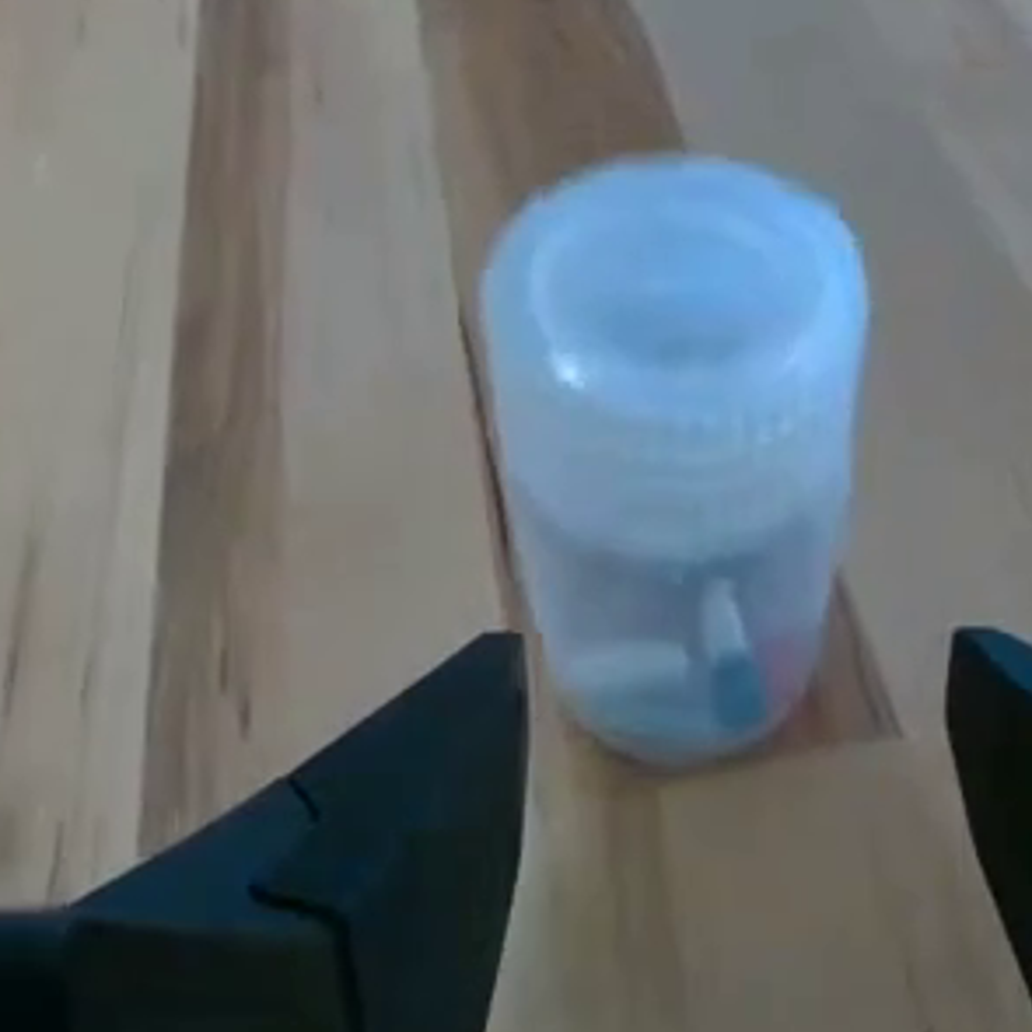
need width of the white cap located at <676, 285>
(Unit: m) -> Measured across, the white cap located at <676, 285> comes to 0.030 m.
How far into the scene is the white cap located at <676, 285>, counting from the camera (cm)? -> In camera coordinates, the white cap located at <676, 285> has a depth of 9.4 cm.
